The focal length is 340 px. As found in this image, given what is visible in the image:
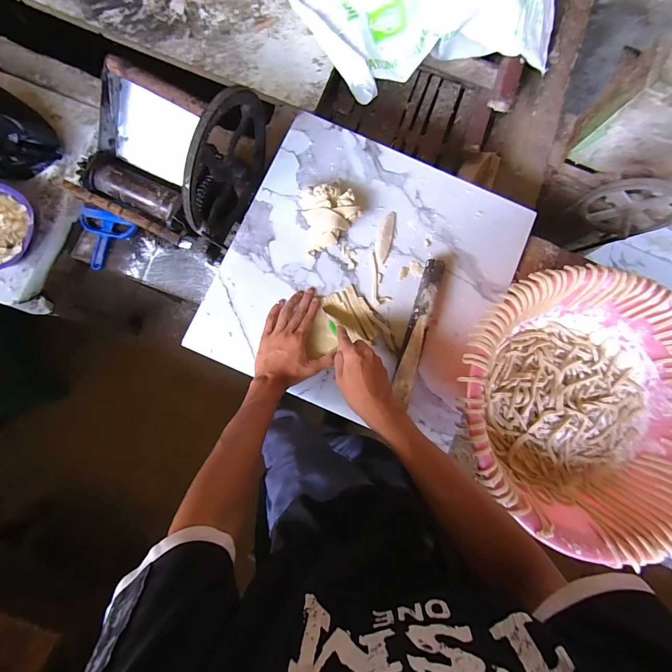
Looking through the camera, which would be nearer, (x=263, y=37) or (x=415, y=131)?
(x=263, y=37)

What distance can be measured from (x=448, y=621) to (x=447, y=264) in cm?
51.1

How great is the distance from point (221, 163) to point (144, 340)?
1084mm

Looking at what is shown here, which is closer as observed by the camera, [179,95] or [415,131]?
[179,95]

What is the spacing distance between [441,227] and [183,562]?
0.620 m

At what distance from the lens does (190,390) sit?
146.6 centimetres

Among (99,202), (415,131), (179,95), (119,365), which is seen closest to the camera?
(179,95)

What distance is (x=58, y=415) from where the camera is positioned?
4.769ft

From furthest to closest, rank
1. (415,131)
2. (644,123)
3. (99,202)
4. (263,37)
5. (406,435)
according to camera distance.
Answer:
(415,131) → (263,37) → (644,123) → (99,202) → (406,435)

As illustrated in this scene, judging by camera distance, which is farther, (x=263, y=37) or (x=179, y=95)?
(x=263, y=37)

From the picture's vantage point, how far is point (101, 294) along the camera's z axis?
133.8 cm

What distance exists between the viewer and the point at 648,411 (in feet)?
1.925

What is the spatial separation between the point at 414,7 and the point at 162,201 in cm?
74.8

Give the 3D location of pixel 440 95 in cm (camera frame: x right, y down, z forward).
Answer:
(34.6, -79.3, 110.5)

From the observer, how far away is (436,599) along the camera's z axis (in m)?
0.318

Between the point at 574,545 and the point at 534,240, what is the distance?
51.8cm

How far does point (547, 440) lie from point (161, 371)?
4.695 ft

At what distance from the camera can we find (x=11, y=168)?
31.27 inches

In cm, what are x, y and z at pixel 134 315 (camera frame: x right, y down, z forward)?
(-83.7, -8.3, 139.3)

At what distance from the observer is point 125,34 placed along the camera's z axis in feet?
2.868

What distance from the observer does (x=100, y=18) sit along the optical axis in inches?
34.29

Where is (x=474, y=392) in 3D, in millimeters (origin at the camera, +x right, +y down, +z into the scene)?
(202, 82, 489)

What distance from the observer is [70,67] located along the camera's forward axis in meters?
0.879
